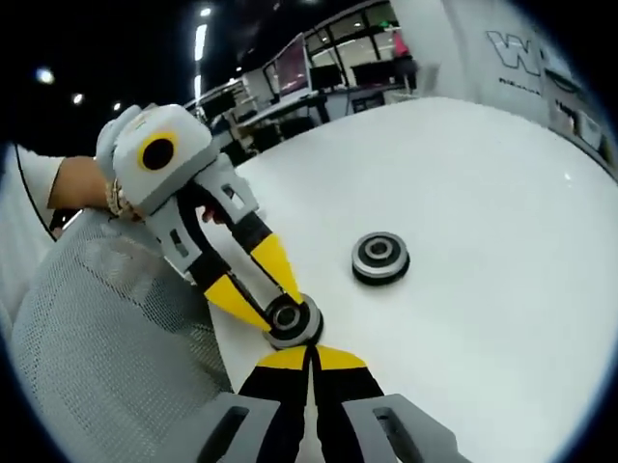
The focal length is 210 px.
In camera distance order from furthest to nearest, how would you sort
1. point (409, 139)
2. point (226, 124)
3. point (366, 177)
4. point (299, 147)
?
point (226, 124) → point (299, 147) → point (409, 139) → point (366, 177)

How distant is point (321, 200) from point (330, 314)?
152 mm

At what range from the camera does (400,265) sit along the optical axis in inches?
5.12

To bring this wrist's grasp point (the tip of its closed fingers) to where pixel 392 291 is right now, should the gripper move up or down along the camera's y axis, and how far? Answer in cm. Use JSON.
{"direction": "up", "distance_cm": 2.8}

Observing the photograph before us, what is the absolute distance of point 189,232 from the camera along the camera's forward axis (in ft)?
0.415

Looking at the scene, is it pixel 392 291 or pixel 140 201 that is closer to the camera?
pixel 140 201

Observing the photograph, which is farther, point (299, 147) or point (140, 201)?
point (299, 147)

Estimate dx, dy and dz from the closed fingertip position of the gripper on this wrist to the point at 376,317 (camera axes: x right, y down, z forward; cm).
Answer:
(3.9, -1.2, 0.2)

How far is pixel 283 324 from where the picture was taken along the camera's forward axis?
125mm

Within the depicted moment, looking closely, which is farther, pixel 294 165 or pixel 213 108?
pixel 213 108

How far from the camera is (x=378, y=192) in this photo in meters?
0.226

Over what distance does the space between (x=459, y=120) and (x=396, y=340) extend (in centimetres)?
59.0

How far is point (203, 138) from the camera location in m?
0.100

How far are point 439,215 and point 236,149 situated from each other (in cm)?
371.7

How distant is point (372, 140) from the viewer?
0.355m

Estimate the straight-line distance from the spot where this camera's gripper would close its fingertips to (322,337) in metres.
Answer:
0.006

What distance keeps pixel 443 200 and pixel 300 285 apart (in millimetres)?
173

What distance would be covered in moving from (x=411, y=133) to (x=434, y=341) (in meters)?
0.400

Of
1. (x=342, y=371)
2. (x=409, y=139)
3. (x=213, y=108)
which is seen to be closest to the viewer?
(x=342, y=371)

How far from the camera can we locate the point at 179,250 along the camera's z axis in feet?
0.402

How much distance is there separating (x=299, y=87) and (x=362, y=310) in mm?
735

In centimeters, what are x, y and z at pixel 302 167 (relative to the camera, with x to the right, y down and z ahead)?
(-1.6, -13.8, 34.5)

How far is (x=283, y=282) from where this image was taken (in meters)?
0.131

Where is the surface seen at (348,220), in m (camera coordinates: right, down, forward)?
(0.037, -0.025, 0.207)

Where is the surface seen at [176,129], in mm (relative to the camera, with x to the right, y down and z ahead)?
(-77, -65, 83)

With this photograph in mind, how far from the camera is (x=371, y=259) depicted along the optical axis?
0.139 m

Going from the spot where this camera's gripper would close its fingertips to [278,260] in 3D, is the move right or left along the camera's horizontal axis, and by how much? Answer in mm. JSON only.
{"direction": "left", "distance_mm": 26}
